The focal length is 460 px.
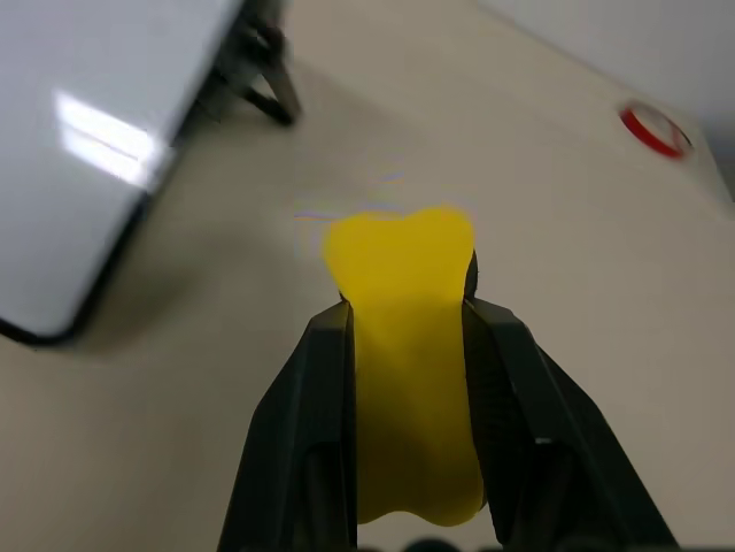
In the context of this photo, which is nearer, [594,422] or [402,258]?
[594,422]

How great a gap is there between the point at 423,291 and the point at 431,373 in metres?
0.017

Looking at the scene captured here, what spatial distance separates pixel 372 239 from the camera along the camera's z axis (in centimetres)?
10.2

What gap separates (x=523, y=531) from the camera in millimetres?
68

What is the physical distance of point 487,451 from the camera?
77 millimetres

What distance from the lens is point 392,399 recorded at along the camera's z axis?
8.9 centimetres

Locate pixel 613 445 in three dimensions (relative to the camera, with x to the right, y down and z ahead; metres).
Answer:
(0.035, 0.023, 0.062)

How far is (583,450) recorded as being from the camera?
60 mm

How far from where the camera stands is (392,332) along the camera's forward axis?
0.093 metres

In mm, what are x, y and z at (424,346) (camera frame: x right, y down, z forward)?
(13, 14, 91)

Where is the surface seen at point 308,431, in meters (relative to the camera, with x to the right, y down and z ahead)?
(-0.007, 0.022, 0.063)

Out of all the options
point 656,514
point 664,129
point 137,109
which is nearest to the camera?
point 656,514

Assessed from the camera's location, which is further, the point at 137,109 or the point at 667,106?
the point at 667,106

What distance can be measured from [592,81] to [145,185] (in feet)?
1.503

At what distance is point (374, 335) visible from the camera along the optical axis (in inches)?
3.68

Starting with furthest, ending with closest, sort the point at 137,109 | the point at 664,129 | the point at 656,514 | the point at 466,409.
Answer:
the point at 664,129 → the point at 137,109 → the point at 466,409 → the point at 656,514

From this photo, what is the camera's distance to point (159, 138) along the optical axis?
157mm

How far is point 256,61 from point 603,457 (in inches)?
6.42

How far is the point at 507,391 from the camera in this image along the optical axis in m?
0.068

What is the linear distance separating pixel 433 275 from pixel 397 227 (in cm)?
1.4

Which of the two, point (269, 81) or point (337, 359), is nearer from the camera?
point (337, 359)

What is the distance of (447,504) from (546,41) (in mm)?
501
